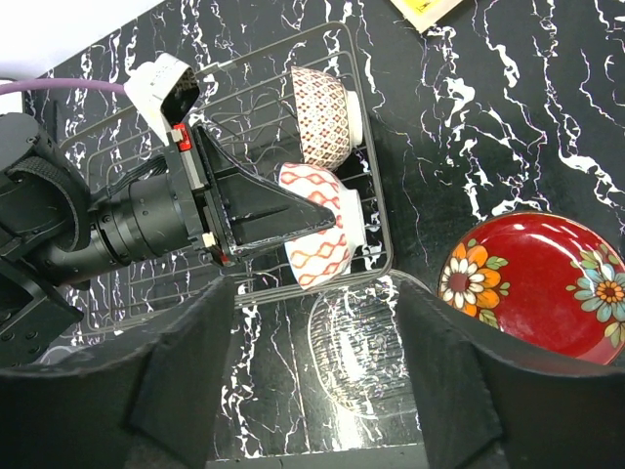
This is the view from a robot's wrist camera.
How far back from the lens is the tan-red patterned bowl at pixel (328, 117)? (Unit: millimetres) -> 349
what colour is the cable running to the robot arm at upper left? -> light purple
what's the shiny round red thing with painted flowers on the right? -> It's a red plate or shallow dish decorated with flowers.
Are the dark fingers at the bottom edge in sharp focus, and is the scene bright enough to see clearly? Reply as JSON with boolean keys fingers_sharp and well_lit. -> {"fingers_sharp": false, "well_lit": true}
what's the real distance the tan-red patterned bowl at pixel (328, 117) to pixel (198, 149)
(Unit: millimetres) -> 133
